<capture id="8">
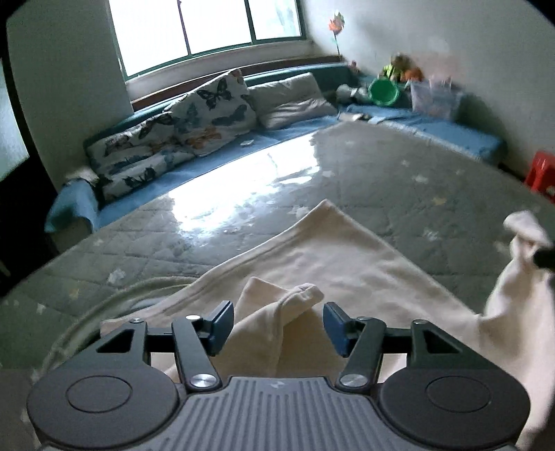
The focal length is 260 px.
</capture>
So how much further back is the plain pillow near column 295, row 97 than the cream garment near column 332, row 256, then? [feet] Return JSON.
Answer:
{"answer_ft": 4.8}
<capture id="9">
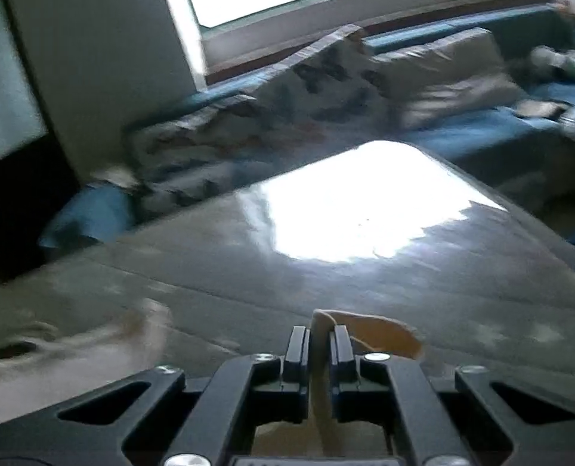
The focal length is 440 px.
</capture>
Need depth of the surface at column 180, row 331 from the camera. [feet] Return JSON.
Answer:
{"answer_ft": 1.2}
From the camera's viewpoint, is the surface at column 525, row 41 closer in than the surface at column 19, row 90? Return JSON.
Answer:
{"answer": true}
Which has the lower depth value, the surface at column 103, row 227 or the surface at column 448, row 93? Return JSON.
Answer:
{"answer": "surface at column 103, row 227"}
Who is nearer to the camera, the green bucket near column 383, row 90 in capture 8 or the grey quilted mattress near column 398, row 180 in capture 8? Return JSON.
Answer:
{"answer": "grey quilted mattress"}
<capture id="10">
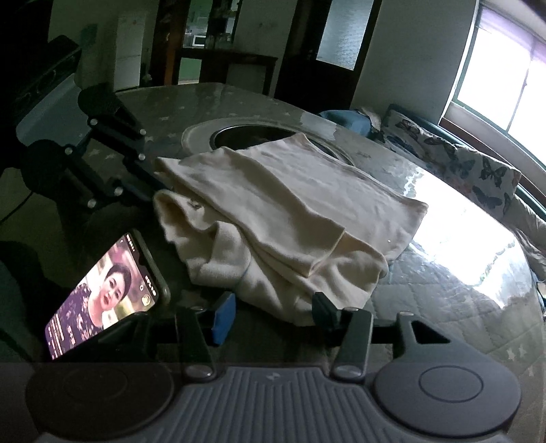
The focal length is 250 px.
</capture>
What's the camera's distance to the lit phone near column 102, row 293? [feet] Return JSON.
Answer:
{"answer_ft": 0.5}
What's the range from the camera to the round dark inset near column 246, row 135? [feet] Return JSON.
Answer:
{"answer_ft": 1.5}
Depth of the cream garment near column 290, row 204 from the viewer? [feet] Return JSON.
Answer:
{"answer_ft": 0.9}
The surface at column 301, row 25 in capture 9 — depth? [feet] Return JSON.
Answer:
{"answer_ft": 8.1}
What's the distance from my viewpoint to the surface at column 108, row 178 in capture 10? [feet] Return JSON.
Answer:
{"answer_ft": 0.9}
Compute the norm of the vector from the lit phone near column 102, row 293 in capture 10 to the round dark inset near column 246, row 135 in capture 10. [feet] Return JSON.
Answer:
{"answer_ft": 1.3}
